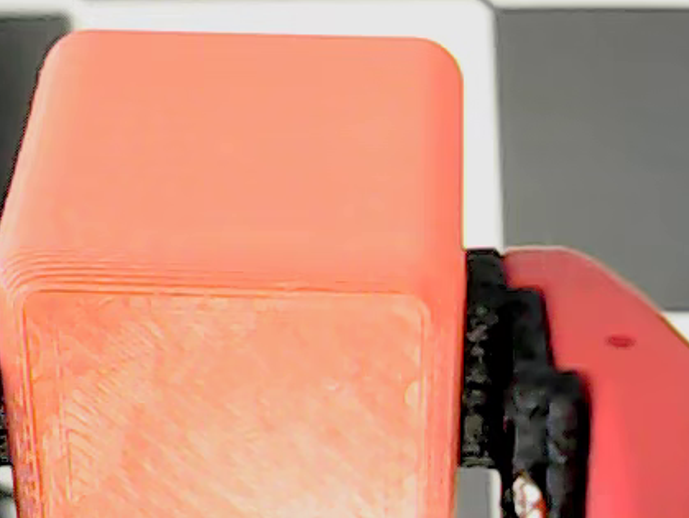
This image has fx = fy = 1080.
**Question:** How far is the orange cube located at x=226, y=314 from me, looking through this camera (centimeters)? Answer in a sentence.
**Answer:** The orange cube located at x=226, y=314 is at a depth of 10.4 centimeters.

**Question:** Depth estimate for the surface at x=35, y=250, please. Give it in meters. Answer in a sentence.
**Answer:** The surface at x=35, y=250 appears at a camera distance of 0.104 meters.

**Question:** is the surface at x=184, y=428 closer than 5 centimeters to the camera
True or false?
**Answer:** False

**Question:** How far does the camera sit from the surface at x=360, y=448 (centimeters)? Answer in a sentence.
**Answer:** The camera is separated from the surface at x=360, y=448 by 11.0 centimeters.

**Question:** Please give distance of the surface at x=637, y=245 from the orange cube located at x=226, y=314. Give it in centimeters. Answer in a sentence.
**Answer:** From the surface at x=637, y=245 to the orange cube located at x=226, y=314 it is 21.4 centimeters.

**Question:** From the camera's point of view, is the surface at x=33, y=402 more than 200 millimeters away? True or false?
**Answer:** False

